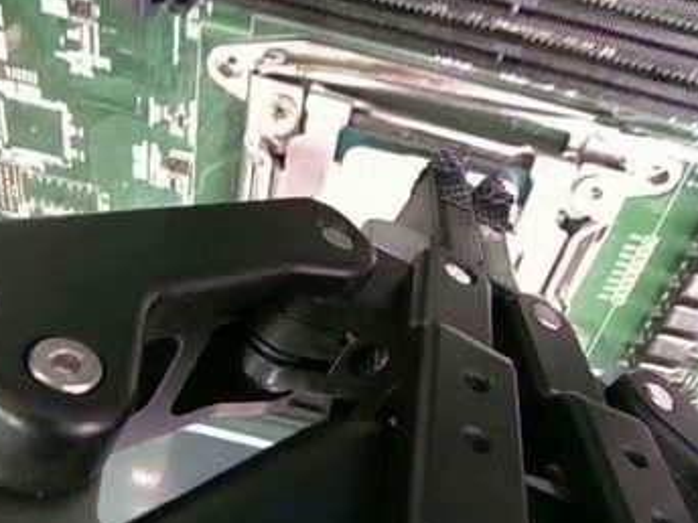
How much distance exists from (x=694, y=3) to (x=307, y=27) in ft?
0.24

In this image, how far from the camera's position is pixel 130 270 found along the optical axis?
8.8 cm

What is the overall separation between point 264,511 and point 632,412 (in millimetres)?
64

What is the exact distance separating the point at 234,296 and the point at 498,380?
3.3 cm

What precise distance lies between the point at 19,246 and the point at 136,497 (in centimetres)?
18.4

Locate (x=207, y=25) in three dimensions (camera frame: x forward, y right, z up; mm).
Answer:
(168, -29, 49)

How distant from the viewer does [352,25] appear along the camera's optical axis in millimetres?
158

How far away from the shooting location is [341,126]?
0.17 metres

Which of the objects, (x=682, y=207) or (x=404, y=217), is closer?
(x=404, y=217)

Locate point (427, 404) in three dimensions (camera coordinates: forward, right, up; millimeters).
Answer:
(83, 8, -15)

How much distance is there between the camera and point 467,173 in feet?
0.56

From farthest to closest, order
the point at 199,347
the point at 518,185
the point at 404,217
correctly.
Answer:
the point at 518,185 > the point at 404,217 > the point at 199,347

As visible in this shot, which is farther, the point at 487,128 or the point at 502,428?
the point at 487,128

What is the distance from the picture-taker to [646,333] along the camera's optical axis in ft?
0.65

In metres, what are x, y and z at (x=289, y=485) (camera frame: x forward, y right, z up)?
(0.076, -0.006, -0.021)

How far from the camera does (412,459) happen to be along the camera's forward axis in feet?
0.25

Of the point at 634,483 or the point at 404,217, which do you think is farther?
the point at 404,217

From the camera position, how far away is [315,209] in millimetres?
117

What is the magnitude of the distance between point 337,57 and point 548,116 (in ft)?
0.15

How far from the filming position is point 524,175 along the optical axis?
0.559 feet

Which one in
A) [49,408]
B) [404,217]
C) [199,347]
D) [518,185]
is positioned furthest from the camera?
[518,185]

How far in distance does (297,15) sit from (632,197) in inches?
3.21

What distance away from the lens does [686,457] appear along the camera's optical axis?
0.10 metres
